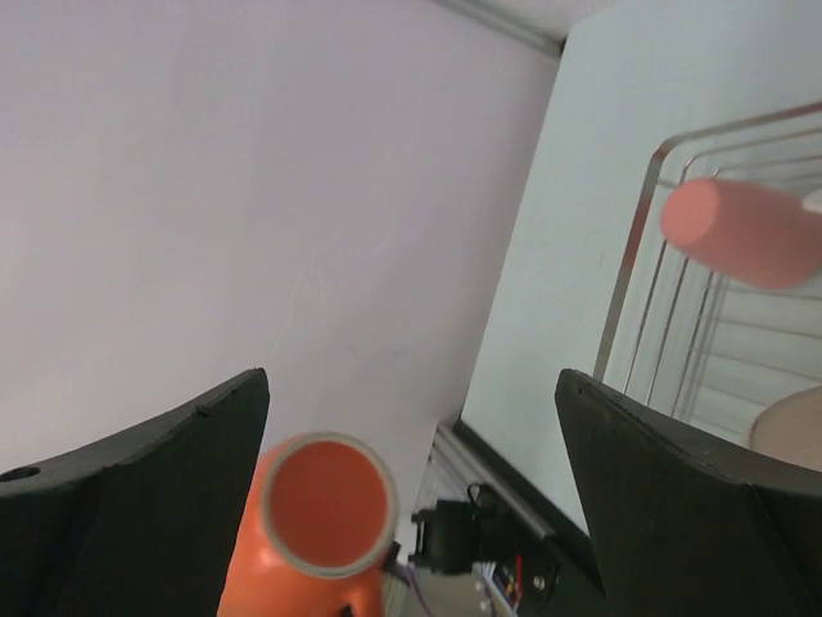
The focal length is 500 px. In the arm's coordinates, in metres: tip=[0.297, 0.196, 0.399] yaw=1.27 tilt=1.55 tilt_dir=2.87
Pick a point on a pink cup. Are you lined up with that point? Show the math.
Pink cup: pixel (752, 232)
Going straight down, the gripper lands: right of the picture
Error right in the picture ≈ -0.008 m
Error up in the picture ≈ 0.187 m
Picture right, in the arm's axes = (cos(yaw), sin(yaw)) = (cos(1.27), sin(1.27)) = (0.296, 0.955)
Picture up, in the arm's axes = (-sin(yaw), cos(yaw)) = (-0.955, 0.296)
Move = error right * picture right + error up * picture up = -0.008 * (0.296, 0.955) + 0.187 * (-0.955, 0.296) = (-0.181, 0.048) m
New position = tip + move = (0.297, 0.196) + (-0.181, 0.048) = (0.116, 0.244) m
Distance to move = sqrt((-0.181)^2 + 0.048^2) = 0.187 m
Lined up (within 0.02 m)? 0.187 >= 0.02, so no
